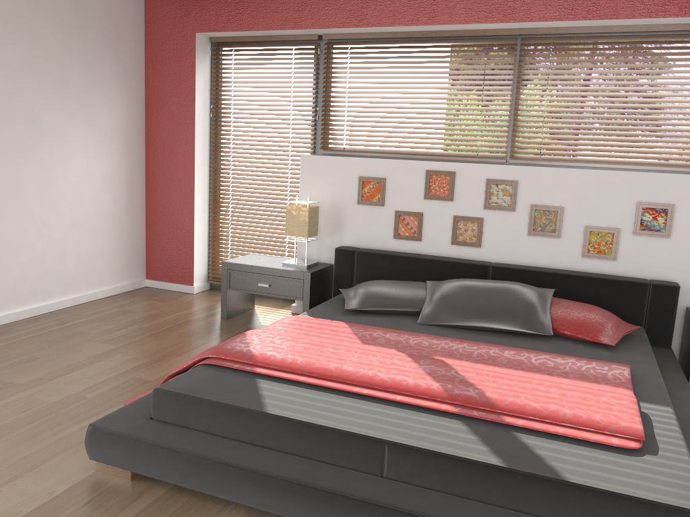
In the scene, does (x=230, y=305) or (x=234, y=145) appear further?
(x=234, y=145)

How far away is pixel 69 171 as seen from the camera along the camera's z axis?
4.31 m

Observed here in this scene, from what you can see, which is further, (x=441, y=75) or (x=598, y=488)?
(x=441, y=75)

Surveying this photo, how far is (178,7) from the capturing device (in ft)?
15.5

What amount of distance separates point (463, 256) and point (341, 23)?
6.14 ft

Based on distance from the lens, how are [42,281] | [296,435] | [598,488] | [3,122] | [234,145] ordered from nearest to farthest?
1. [598,488]
2. [296,435]
3. [3,122]
4. [42,281]
5. [234,145]

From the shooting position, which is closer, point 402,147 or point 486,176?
point 486,176

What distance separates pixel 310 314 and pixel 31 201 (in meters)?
2.15

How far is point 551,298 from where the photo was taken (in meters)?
3.35

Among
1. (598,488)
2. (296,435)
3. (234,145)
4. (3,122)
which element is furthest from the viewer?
(234,145)

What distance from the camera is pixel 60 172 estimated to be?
425 cm

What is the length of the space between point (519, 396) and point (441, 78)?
268 centimetres

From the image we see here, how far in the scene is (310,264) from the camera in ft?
13.8

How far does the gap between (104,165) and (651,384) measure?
399 centimetres

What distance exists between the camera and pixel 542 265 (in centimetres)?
387

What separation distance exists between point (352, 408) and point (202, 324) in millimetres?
2264

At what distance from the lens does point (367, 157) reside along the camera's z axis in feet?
14.9

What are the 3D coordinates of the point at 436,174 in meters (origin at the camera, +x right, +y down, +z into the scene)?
(0.62, -0.57, 4.03)

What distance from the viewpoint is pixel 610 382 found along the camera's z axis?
2.47m

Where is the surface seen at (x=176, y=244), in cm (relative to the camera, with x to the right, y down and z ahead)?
(-142, -12, 504)

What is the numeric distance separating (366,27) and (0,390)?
318cm

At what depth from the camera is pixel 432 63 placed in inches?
166

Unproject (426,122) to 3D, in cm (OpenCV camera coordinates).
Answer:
(58, -98, 430)
